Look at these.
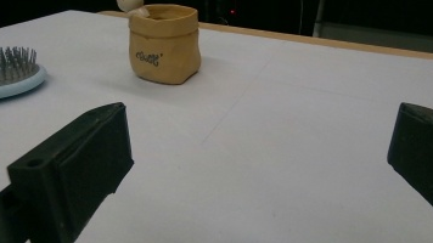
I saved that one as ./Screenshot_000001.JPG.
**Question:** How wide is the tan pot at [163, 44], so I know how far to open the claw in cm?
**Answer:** 7.7 cm

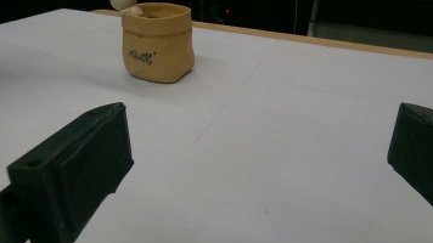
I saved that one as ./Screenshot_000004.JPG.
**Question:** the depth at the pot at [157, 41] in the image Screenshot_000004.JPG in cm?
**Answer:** 28.2 cm

